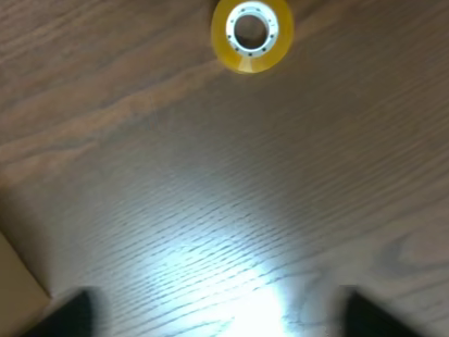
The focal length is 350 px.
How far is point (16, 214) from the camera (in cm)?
27.3
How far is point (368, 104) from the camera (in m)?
0.27
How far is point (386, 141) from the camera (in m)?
0.28
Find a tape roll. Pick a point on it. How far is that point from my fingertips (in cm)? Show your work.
Where the fingertips would meet: at (213, 314), depth ≈ 9.5 cm
Tape roll: at (250, 58), depth ≈ 23.9 cm
Forward = object depth - fingertip depth = 23.9 - 9.5 = 14.4 cm
Right of the fingertips ≈ 2.5 cm
Down from the fingertips ≈ -12.1 cm
Distance = √(forward² + right² + down²) = √(14.4² + 2.5² + (-12.1)²) = 19.0 cm
